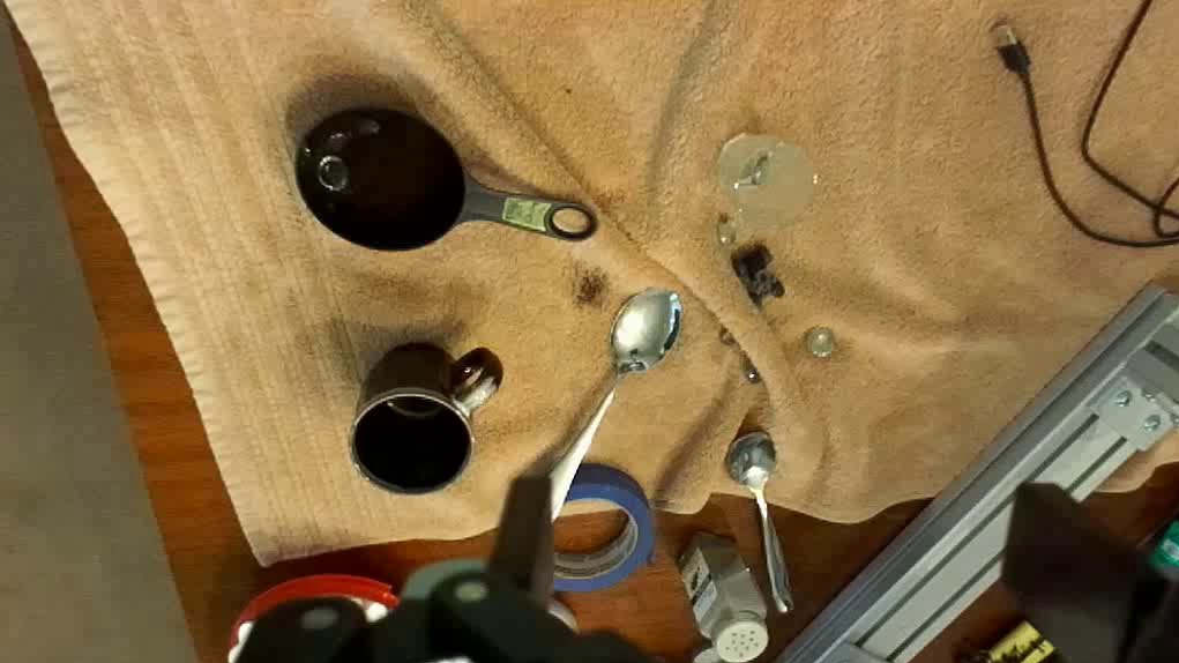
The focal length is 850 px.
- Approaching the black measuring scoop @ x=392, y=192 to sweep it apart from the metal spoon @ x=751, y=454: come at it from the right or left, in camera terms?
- Right.
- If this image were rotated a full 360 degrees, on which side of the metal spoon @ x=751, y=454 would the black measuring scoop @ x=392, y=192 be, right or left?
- Left.
